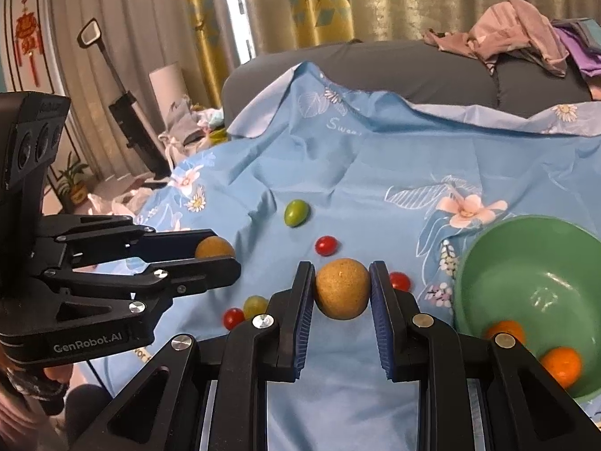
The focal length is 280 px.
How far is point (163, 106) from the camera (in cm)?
102.6
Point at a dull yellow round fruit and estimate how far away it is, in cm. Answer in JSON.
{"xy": [341, 279], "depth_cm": 10.4}
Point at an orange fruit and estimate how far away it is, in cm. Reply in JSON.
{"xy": [507, 326], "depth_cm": 20.0}
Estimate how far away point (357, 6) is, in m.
0.88
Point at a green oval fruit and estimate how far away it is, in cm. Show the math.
Position in the image: (297, 211)
Edges: (289, 226), (302, 200)
Size in pixels = √((302 − 289)² + (226 − 200)²) = 29 px
True size ≈ 4.3 cm
Distance = focal length × true size ÷ size in pixels = 280 × 4.3 ÷ 29 = 41.5 cm
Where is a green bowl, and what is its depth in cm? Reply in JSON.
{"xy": [542, 273], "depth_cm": 25.3}
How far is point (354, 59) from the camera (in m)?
0.62
